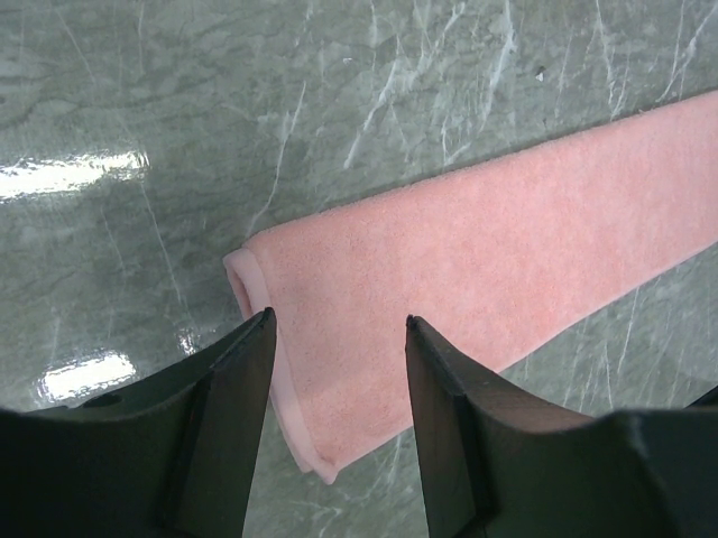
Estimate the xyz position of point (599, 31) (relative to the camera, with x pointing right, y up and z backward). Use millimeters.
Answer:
(215, 213, -386)

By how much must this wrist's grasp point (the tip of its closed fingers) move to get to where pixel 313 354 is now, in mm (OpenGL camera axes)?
(-23, -37, -138)

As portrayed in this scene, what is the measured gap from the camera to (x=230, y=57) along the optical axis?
247 mm

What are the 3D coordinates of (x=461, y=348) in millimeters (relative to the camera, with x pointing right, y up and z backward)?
(82, -60, -346)

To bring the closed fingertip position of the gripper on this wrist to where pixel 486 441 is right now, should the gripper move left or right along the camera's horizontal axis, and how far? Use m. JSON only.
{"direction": "right", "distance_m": 0.024}

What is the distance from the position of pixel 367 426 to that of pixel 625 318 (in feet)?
1.067

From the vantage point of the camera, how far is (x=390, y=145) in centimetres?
30.3

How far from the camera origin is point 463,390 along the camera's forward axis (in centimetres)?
8.4

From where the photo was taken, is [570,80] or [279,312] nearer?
[279,312]

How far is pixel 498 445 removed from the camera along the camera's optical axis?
0.057 metres

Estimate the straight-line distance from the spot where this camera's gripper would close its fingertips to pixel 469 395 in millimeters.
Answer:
73

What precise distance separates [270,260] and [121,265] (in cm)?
8.1

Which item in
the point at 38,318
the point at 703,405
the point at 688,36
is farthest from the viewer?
the point at 703,405

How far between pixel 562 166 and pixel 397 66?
171 millimetres

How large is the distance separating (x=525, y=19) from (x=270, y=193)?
0.251 m

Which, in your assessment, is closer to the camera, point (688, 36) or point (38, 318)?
point (38, 318)

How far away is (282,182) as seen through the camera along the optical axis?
27.1 cm

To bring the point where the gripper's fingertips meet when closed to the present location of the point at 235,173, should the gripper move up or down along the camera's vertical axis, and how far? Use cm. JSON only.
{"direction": "up", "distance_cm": 7.6}

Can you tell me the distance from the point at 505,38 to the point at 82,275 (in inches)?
13.17

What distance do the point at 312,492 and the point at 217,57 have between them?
0.291m

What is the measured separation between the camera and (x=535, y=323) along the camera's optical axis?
382mm

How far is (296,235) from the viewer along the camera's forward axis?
0.896 feet

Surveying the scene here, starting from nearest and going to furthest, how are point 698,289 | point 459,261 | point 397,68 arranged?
point 397,68
point 459,261
point 698,289

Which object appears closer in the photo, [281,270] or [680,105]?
[281,270]

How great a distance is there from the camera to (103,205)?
0.749 feet

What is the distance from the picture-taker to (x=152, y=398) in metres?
0.076

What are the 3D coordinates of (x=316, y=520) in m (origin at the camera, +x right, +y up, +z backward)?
(-0.030, -0.182, -0.319)
